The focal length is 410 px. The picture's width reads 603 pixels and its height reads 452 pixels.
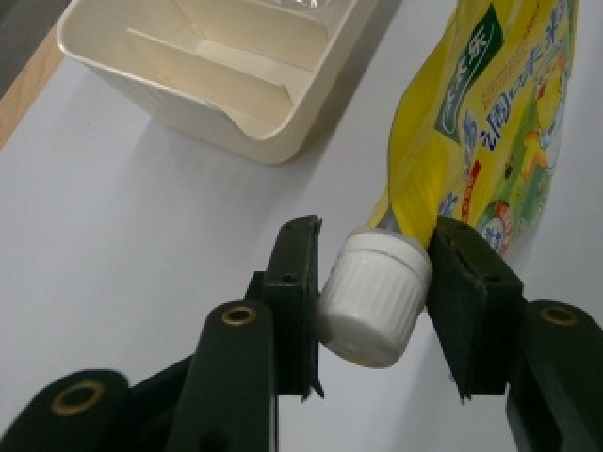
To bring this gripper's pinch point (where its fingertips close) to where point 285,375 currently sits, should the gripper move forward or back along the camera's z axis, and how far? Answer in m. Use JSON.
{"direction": "back", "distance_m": 0.035}

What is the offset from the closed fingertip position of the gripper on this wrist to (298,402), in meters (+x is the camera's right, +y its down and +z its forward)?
(-0.019, 0.098, 0.133)

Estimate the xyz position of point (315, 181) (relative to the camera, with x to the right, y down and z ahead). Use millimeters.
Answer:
(10, -31, 284)

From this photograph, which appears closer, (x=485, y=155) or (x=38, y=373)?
(x=485, y=155)

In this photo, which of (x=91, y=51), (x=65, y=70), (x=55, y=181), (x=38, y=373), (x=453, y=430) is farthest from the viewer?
(x=65, y=70)

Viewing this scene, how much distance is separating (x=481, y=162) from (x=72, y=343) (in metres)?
0.28

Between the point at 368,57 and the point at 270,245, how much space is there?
15.9 cm

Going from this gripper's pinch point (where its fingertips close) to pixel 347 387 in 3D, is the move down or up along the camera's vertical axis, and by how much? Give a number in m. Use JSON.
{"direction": "down", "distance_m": 0.088}

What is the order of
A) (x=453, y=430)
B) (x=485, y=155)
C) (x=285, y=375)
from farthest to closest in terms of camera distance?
(x=453, y=430) → (x=485, y=155) → (x=285, y=375)

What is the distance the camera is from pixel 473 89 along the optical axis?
97 mm

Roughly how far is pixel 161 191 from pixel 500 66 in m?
0.26

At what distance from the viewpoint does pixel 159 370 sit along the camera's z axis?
269mm

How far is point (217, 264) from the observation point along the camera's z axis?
28.2 centimetres

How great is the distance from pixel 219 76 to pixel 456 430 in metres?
0.26

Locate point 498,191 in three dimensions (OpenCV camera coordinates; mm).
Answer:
(79, -14, 158)

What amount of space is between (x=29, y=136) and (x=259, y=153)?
214 mm

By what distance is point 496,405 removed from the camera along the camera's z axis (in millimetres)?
219

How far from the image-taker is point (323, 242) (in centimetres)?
27.0

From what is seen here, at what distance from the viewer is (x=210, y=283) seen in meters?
0.28

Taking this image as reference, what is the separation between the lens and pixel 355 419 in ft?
0.77

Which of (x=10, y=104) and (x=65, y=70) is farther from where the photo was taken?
(x=10, y=104)

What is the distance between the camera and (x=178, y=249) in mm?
292

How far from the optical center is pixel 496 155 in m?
0.14

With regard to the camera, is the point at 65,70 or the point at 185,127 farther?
the point at 65,70

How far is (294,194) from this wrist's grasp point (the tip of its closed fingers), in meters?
0.18

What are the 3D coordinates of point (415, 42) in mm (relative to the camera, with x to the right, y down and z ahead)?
(85, -137, 300)

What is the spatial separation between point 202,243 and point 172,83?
0.13m
